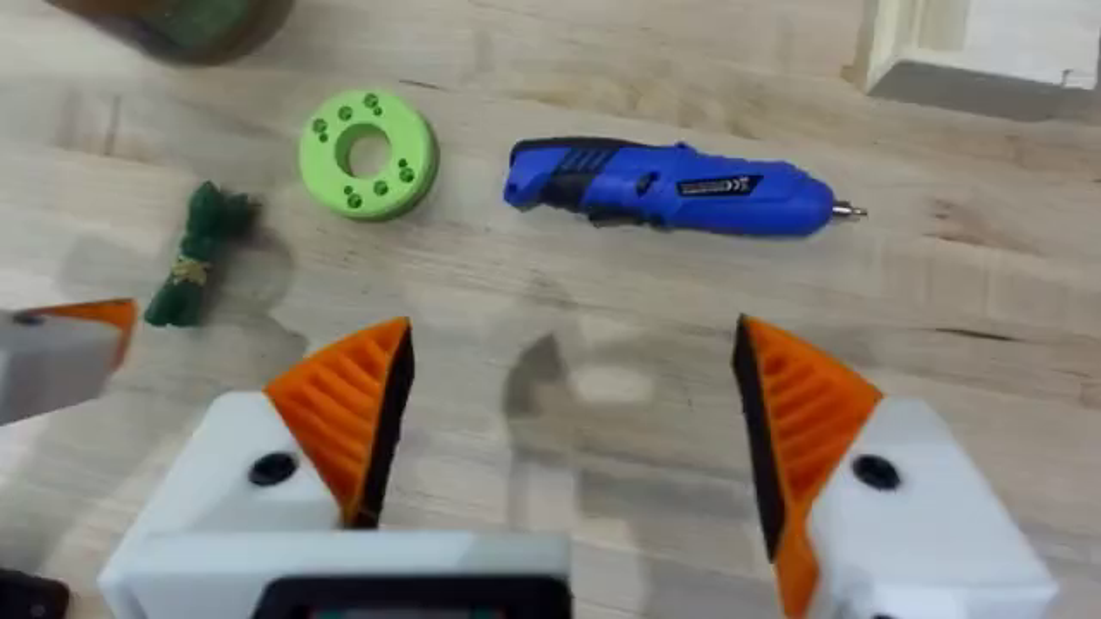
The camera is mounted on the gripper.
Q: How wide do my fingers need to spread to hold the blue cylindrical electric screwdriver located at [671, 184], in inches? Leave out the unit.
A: 2.0
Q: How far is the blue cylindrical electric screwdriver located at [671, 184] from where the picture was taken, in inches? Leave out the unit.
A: 15.0
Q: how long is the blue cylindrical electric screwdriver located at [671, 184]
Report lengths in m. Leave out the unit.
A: 0.202
